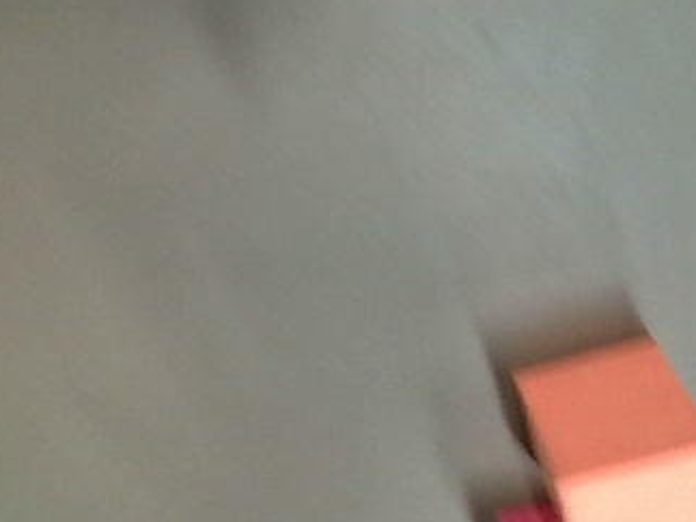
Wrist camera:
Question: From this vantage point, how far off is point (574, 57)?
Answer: Estimated at 28.3 cm.

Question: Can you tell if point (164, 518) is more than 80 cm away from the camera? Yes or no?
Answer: No.

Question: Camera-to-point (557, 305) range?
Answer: Maybe 34.0 cm.

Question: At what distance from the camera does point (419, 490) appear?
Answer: Looks like 39.2 cm.

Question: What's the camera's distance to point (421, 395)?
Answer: Close to 36.0 cm.

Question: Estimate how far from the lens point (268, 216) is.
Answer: Maybe 30.7 cm.

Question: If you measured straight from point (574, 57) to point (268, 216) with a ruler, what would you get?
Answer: About 11.9 cm.

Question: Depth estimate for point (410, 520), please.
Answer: It's about 40.3 cm away.

